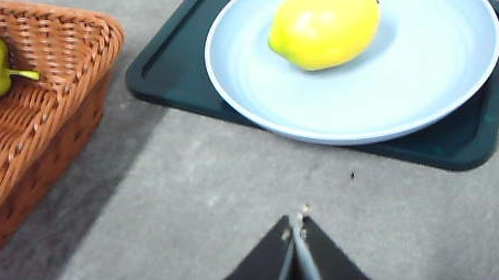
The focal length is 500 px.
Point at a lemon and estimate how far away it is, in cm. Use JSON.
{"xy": [326, 22], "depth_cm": 31.0}
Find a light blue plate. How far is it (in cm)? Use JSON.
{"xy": [430, 56], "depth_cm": 34.3}
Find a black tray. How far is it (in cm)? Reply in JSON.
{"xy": [167, 75], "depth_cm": 36.9}
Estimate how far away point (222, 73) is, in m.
0.335
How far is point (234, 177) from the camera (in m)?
0.310
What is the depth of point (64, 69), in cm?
35.4
